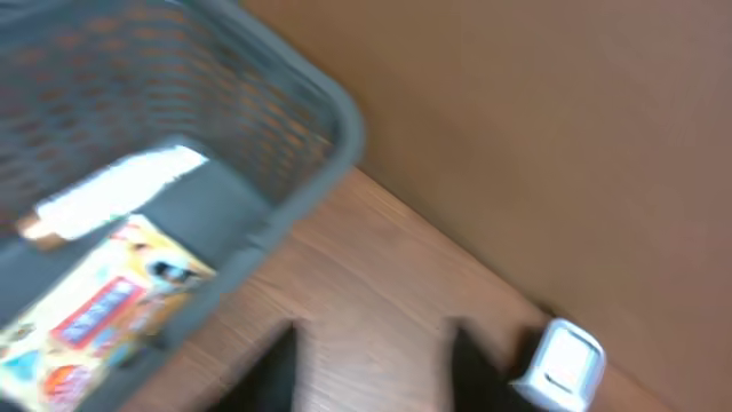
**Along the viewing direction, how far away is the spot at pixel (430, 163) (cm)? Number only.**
57.8

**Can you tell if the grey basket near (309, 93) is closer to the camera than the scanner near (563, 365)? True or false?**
true

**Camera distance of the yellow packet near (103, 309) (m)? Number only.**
0.410

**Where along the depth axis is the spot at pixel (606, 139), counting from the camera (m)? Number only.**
0.402

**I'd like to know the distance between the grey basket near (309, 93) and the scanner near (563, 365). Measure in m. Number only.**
0.525

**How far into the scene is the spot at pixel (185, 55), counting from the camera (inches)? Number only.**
16.8

